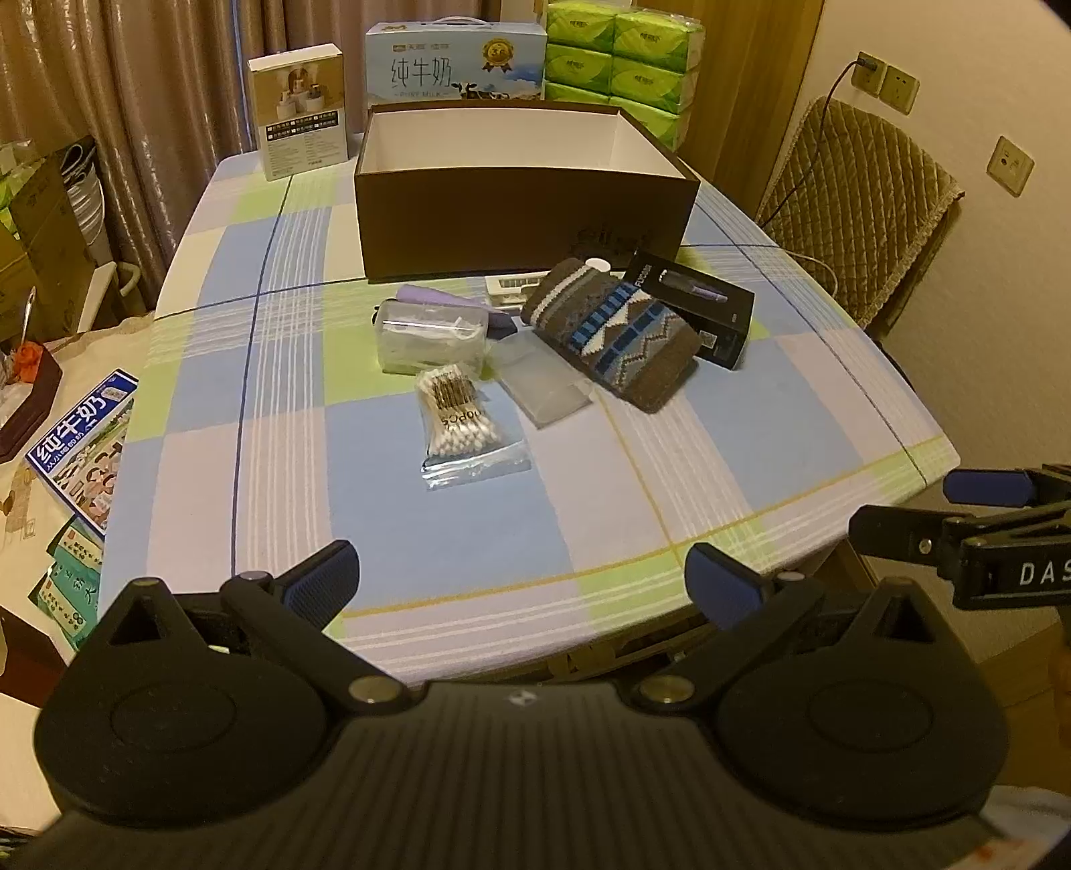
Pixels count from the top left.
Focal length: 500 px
Question: Determine the vector, in metres, from the camera's origin to the knitted pouch, with components along x forward, y right, z up.
Answer: (0.398, 0.072, 0.076)

